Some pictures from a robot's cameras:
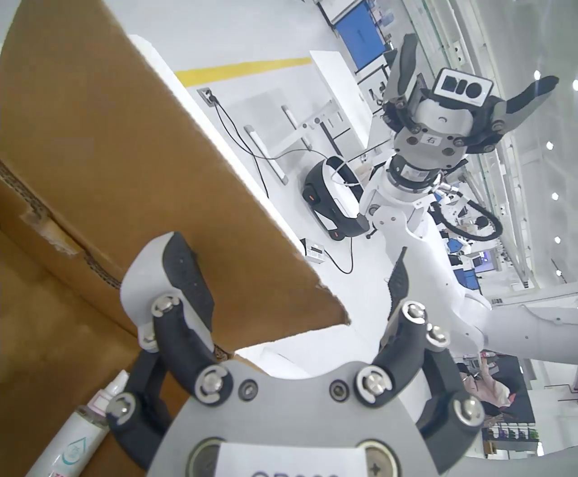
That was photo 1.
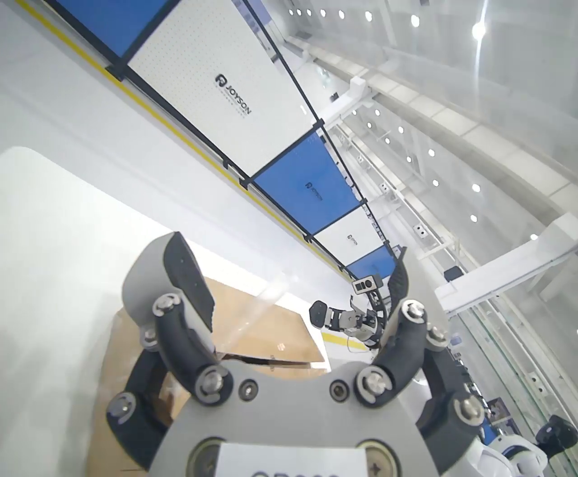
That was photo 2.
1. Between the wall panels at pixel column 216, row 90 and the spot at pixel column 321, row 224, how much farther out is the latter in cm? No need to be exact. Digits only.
158
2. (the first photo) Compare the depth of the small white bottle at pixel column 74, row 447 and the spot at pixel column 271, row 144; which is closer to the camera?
small white bottle at pixel column 74, row 447
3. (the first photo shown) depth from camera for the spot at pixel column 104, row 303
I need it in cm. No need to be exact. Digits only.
21
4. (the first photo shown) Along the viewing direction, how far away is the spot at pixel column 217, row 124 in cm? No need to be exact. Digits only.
128
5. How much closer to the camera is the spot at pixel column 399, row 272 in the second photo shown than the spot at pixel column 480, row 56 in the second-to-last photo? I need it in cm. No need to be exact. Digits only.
425
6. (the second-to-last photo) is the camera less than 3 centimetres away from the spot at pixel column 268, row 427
No
